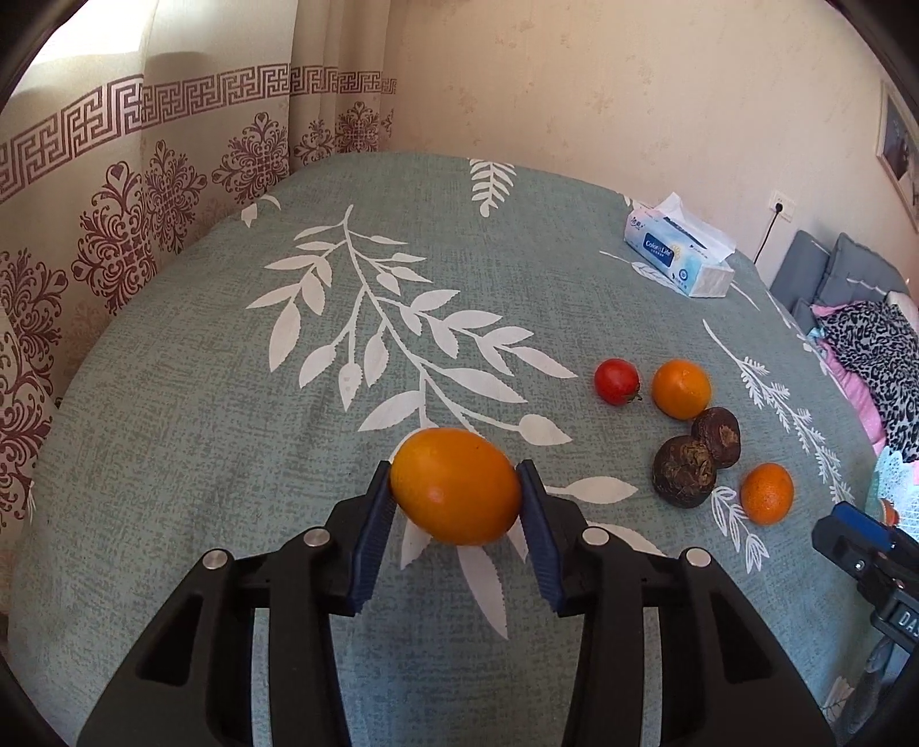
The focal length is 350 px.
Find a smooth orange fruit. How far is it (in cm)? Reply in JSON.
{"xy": [458, 486], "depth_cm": 9.7}
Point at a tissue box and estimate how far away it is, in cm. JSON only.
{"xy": [671, 250], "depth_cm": 32.0}
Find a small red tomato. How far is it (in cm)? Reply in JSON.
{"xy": [617, 382], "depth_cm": 18.8}
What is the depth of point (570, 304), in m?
0.261
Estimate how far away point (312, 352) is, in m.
0.189
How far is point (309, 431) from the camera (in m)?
0.157
